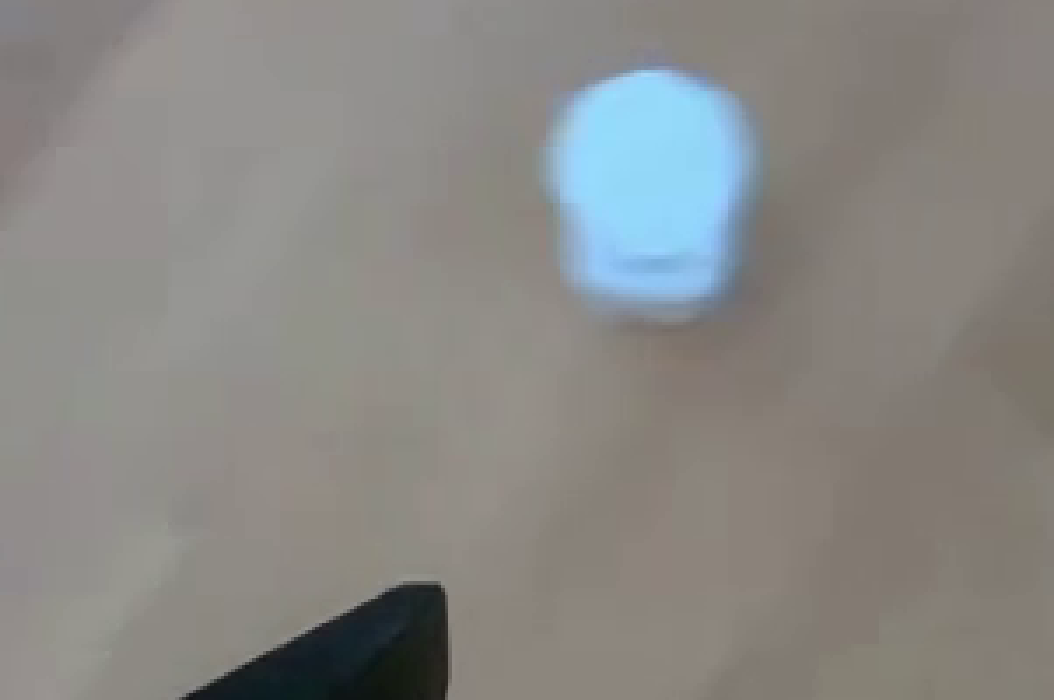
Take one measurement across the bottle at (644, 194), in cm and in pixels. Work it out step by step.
Physical span ≈ 4.3 cm
Edge pixels: (551, 194), (754, 194)
Span in the image = 754 − 551 = 203 px
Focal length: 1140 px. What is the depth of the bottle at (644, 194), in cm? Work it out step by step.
Distance = focal length × physical span / span in the image = 1140 × 4.3 / 203 = 24.1 cm
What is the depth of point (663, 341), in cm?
31.6
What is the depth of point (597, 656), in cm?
31.6
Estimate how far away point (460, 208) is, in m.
0.316
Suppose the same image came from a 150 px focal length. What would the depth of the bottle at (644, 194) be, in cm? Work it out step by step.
Distance = focal length × physical span / span in the image = 150 × 4.3 / 203 = 3.2 cm
